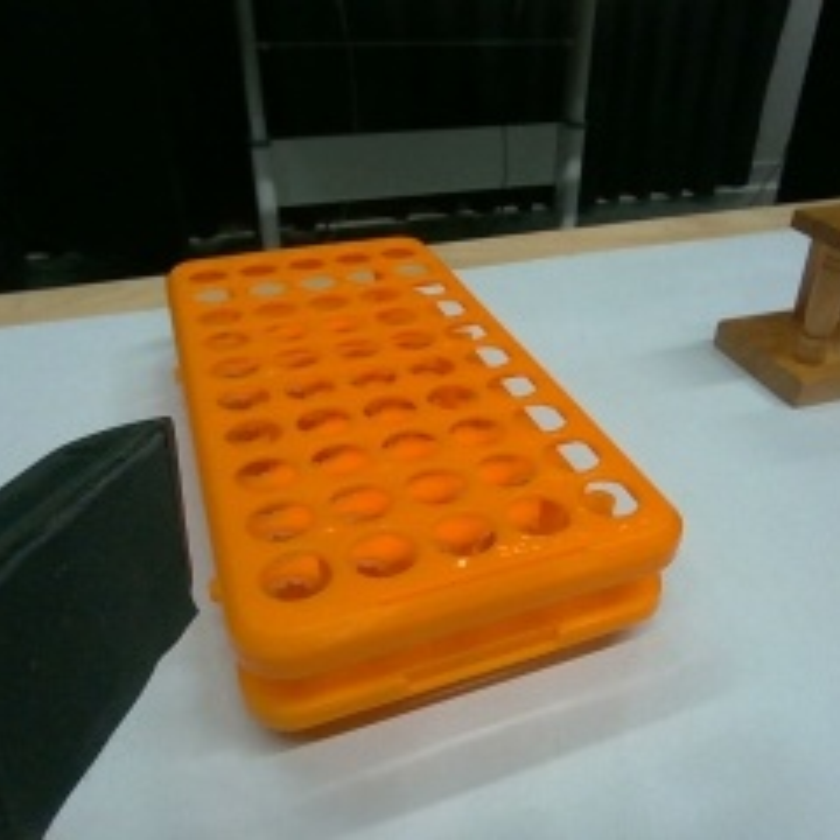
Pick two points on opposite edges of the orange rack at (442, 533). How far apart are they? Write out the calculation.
Physical size ≈ 12.3 cm
Opposite edges: (208, 505), (580, 409)
Apparent size = √((580 − 208)² + (505 − 409)²) = 384 px
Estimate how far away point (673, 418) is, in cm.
34.9
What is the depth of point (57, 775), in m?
0.066
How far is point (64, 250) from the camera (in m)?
1.841
